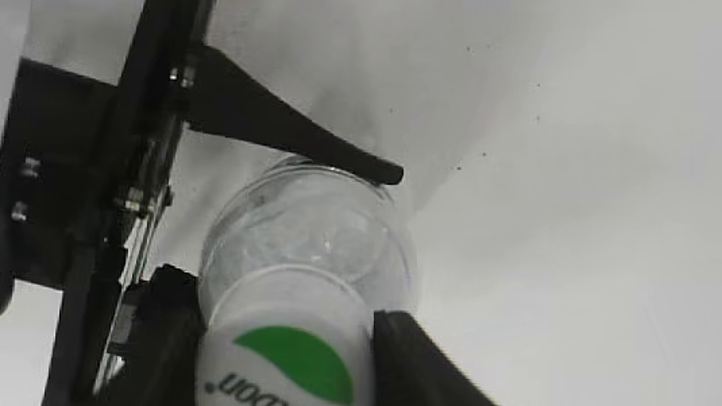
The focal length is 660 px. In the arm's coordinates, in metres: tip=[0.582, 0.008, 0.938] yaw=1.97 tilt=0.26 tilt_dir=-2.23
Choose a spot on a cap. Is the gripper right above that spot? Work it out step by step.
Cap: pixel (285, 386)
Spot straight below the gripper: (286, 363)
Error right in the picture ≈ 0.002 m
Error up in the picture ≈ 0.001 m
Picture right, in the arm's axes = (cos(yaw), sin(yaw)) = (cos(1.97), sin(1.97)) = (-0.389, 0.921)
Picture up, in the arm's axes = (-sin(yaw), cos(yaw)) = (-0.921, -0.389)
Move = error right * picture right + error up * picture up = 0.002 * (-0.389, 0.921) + 0.001 * (-0.921, -0.389) = (-0.002, 0.001) m
Goal = tip + move = (0.582, 0.008) + (-0.002, 0.001) = (0.580, 0.009) m
Distance to move = sqrt((-0.002)^2 + 0.001^2) = 0.002 m
Lined up (within 0.02 m)? 0.002 < 0.02, so yes
